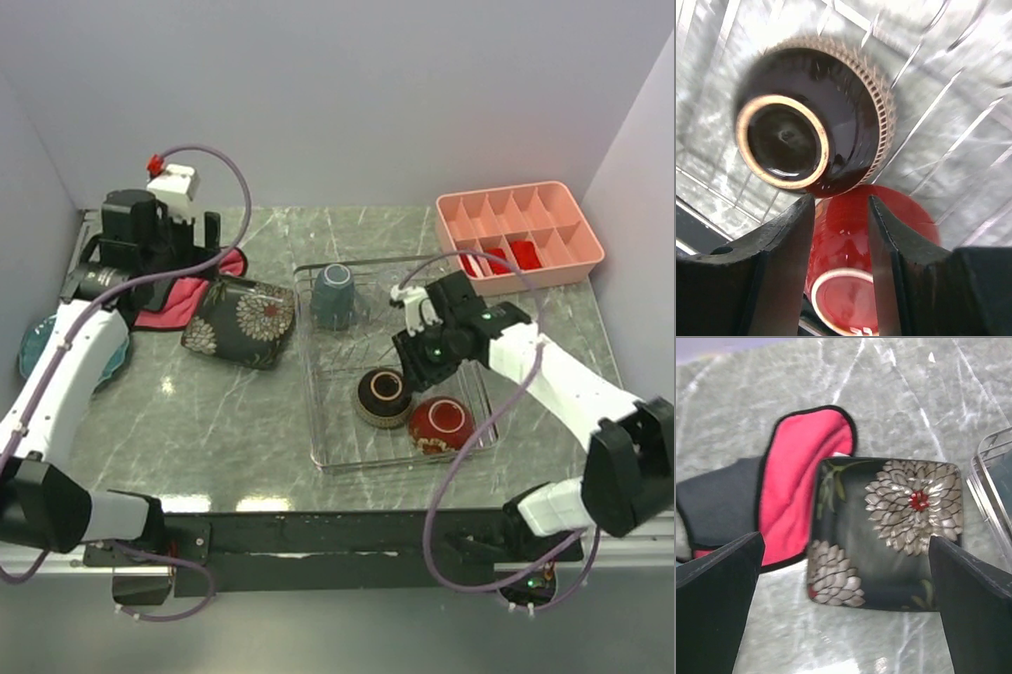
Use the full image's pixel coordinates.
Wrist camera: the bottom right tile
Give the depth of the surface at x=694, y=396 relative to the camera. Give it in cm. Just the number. 47.2
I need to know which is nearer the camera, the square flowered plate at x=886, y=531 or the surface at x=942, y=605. surface at x=942, y=605
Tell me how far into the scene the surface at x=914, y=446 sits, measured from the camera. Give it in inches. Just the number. 17.1
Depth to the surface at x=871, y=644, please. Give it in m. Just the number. 0.387
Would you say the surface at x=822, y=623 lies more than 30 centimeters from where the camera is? yes
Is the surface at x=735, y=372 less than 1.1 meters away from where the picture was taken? yes
